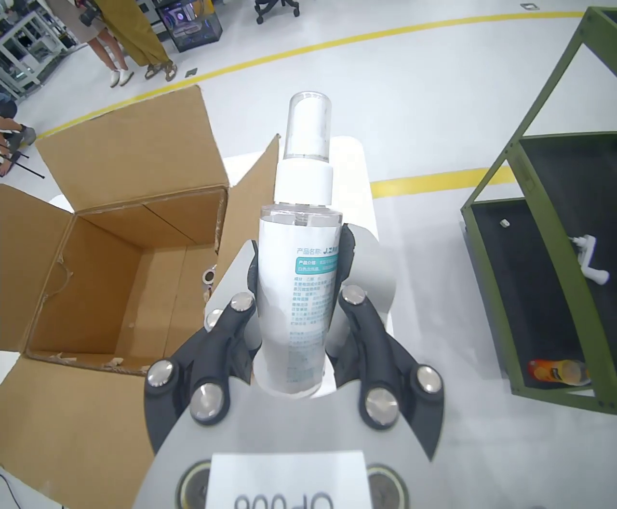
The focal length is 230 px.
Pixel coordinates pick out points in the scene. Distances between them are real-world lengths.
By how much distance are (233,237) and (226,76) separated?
224.8cm

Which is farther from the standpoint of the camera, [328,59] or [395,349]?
[328,59]

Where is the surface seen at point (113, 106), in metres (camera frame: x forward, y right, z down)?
(2.152, -1.809, -1.353)

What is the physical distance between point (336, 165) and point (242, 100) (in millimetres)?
1629

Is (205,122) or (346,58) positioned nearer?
(205,122)

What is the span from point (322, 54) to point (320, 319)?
7.416ft

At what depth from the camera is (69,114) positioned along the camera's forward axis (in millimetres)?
2334

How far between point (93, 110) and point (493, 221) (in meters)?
3.424

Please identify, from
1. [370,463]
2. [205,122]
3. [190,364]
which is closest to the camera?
[370,463]

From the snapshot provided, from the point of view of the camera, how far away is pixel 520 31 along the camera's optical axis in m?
1.446

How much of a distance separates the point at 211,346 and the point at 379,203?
3.824 feet

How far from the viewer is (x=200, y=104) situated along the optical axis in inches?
10.48

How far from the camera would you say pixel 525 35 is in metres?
1.423

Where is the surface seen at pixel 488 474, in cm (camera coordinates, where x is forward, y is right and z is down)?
(65.6, 61.9, 74.7)

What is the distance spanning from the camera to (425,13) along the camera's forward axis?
1.739 metres

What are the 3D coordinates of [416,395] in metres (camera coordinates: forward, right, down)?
(0.062, 0.033, 0.042)

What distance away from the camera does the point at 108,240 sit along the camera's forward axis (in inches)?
17.37

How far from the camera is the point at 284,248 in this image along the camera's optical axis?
0.102 metres

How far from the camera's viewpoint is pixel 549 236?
0.505 m

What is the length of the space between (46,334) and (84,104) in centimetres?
326.9

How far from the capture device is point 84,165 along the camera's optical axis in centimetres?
32.6

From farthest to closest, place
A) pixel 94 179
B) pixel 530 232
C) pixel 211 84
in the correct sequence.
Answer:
pixel 211 84
pixel 530 232
pixel 94 179

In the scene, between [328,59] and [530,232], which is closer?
[530,232]
